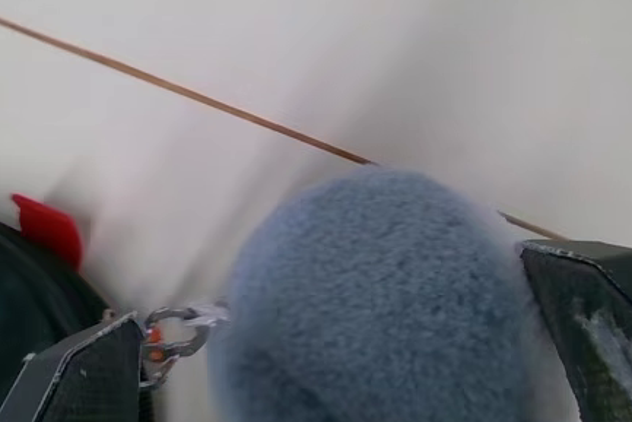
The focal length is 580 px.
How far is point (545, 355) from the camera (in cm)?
9.2
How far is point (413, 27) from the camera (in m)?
0.20
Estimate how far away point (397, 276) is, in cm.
9.8
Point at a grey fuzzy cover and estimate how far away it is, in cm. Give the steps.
Location: (370, 358)
Edge pixels: (227, 417), (524, 329)
Apparent span = sqrt((524 - 227)^2 + (417 - 329)^2) = 310 px
Physical span ≈ 5.3 cm
Distance from the camera = focal length * physical span / apparent span = 580 * 5.3 / 310 = 9.9 cm
